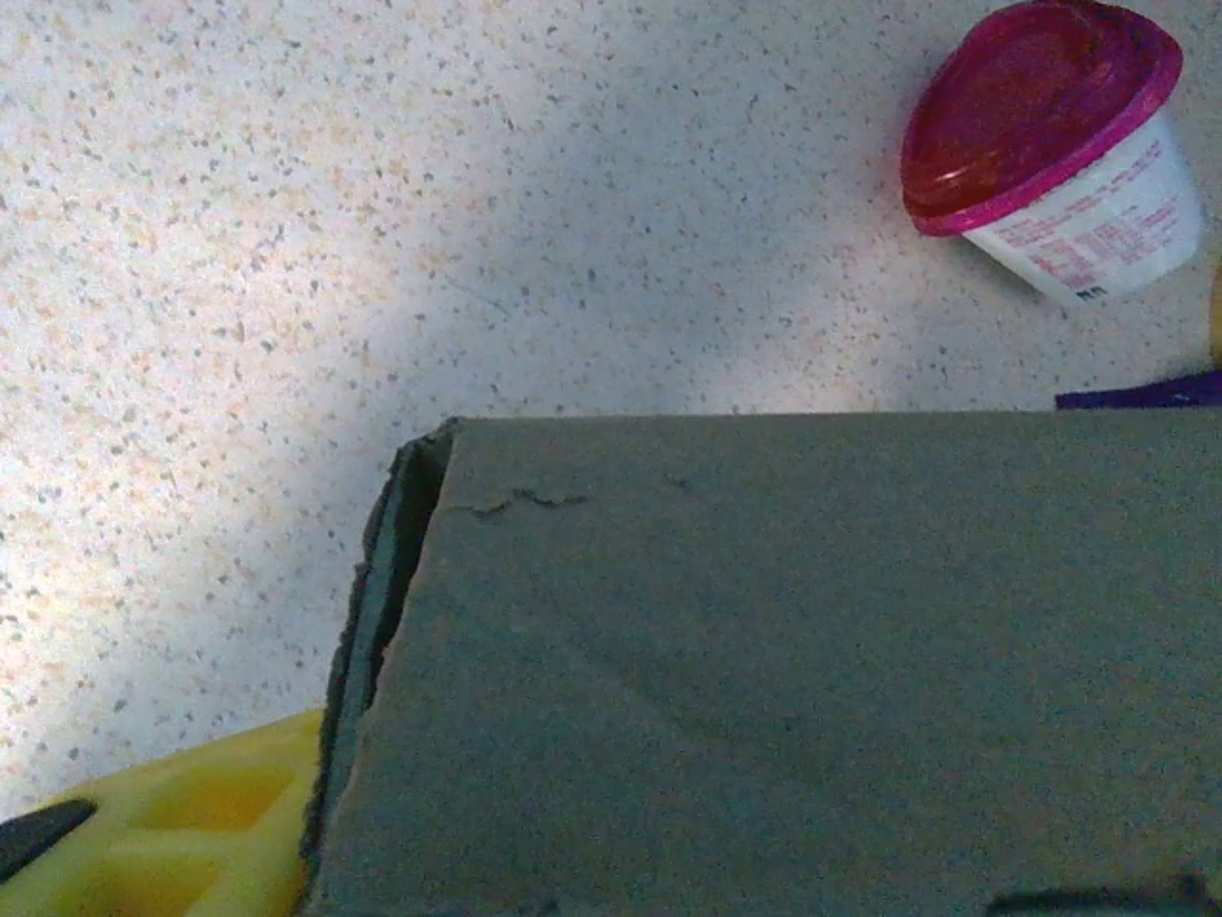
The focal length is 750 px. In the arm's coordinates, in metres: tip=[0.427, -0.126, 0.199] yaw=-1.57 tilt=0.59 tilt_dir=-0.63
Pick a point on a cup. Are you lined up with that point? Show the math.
Cup: pixel (1051, 144)
Spot straight below the gripper: (433, 550)
Error right in the image ≈ 0.206 m
Error up in the image ≈ 0.147 m
Image right, in the arm's axes = (cos(yaw), sin(yaw)) = (cos(-1.57), sin(-1.57)) = (0.001, -1.000)
Image up, in the arm's axes = (-sin(yaw), cos(yaw)) = (1.000, 0.001)
Move = error right × image right + error up × image up = 0.206 × (0.001, -1.000) + 0.147 × (1.000, 0.001) = (0.147, -0.206) m
Goal = tip + move = (0.427, -0.126) + (0.147, -0.206) = (0.574, -0.332) m
Length of the move = √(0.147² + (-0.206)²) = 0.253 m
Lined up (within 0.02 m)? 0.253 ≥ 0.02, so no
